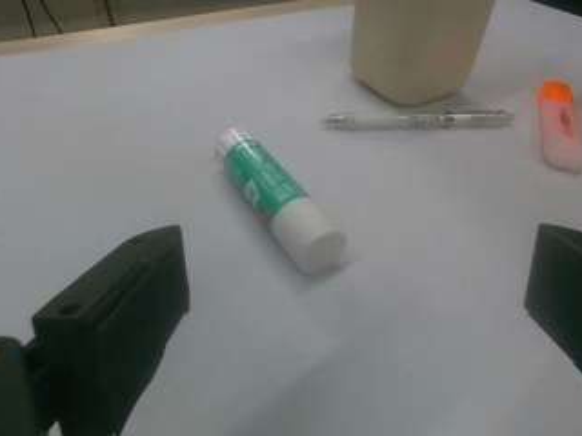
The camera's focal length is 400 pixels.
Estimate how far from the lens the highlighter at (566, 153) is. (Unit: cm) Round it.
Approximately 26 cm.
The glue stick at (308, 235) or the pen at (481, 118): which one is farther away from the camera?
The pen is deeper.
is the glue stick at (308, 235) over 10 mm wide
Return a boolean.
true
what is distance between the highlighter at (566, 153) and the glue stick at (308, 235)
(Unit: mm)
Straight line: 197 mm.
